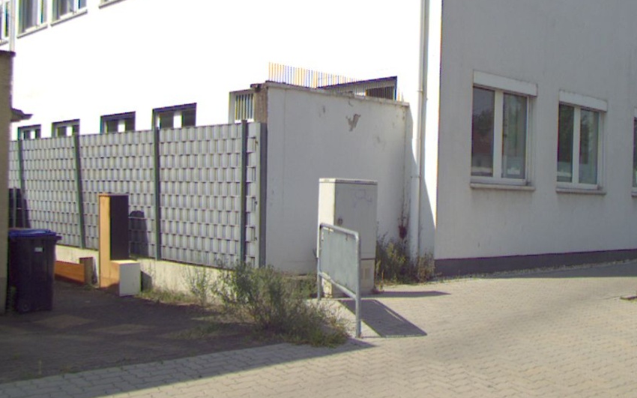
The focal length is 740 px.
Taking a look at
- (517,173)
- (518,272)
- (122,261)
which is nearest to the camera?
(122,261)

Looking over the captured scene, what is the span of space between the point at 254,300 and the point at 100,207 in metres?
5.96

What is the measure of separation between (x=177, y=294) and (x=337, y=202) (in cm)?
332

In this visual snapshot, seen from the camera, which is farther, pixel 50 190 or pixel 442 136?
pixel 50 190

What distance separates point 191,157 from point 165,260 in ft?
5.56

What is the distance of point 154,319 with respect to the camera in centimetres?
899

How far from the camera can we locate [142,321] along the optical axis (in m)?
8.80

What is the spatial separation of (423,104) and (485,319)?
4.78 meters

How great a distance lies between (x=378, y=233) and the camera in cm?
967

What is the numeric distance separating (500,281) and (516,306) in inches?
89.9

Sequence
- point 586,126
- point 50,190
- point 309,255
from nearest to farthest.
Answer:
point 309,255 → point 50,190 → point 586,126

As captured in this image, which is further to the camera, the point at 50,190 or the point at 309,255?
the point at 50,190

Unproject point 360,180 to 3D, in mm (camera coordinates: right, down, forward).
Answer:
(638, -276, 11473)

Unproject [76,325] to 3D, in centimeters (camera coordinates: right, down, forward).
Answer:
(-281, 141, 860)

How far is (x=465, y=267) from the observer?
12.2 meters

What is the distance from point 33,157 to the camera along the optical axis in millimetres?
15000

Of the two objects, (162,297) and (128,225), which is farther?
(128,225)

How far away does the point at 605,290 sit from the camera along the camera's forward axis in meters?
10.8

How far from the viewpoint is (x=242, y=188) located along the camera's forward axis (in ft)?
34.1

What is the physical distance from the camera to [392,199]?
471 inches

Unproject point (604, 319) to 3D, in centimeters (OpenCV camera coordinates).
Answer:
(319, 129, 834)

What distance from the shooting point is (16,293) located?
9886 millimetres

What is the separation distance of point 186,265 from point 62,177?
14.1ft
